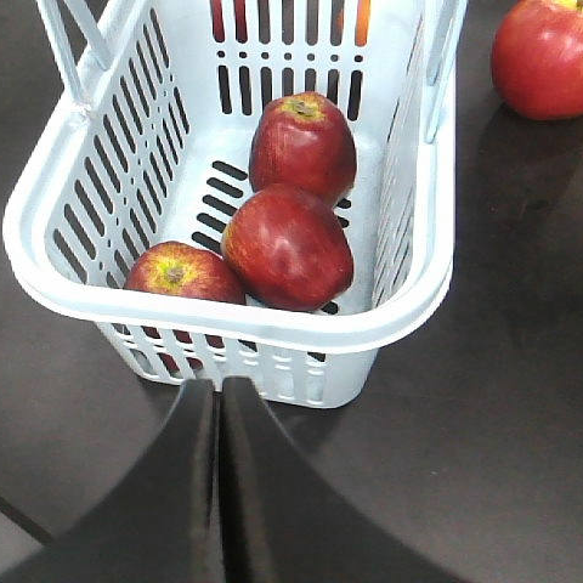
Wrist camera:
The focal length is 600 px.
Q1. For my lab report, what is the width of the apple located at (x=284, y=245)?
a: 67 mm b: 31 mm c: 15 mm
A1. a

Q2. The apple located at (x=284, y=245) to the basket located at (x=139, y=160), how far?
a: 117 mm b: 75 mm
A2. a

